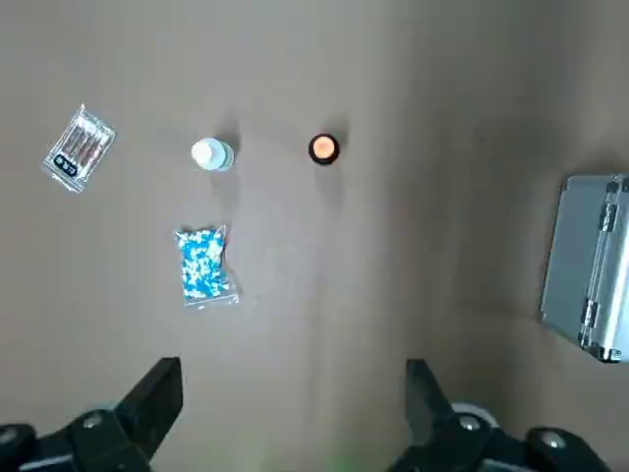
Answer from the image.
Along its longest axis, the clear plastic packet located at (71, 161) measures 12.9 cm.
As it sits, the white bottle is 10.2 cm tall.
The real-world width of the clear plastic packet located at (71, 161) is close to 7.4 cm.
